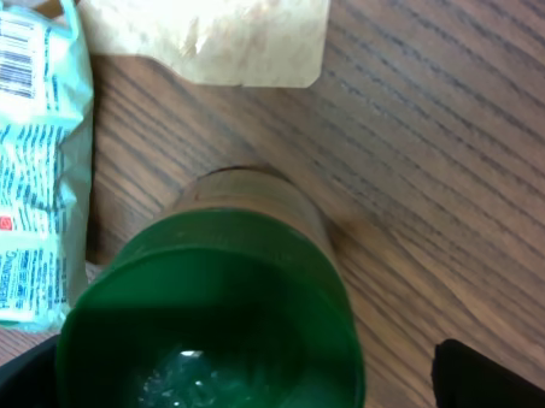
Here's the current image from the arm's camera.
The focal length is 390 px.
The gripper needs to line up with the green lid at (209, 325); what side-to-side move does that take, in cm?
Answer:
left by 1.0
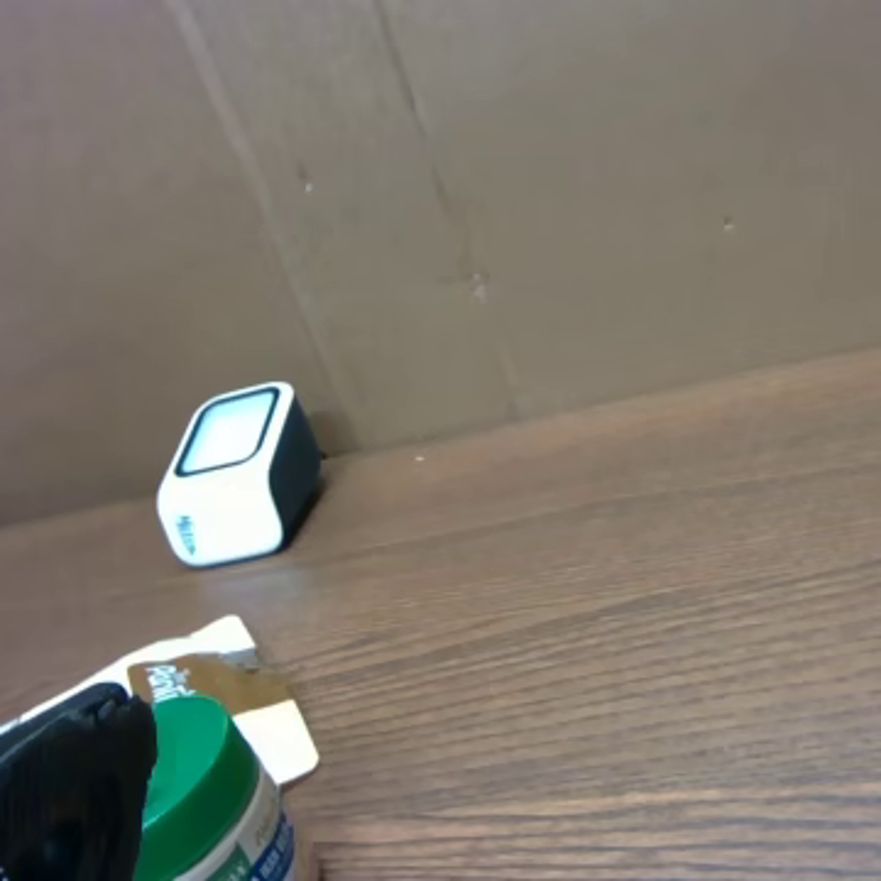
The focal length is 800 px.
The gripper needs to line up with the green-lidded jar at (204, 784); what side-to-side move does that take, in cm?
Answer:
left by 11.5
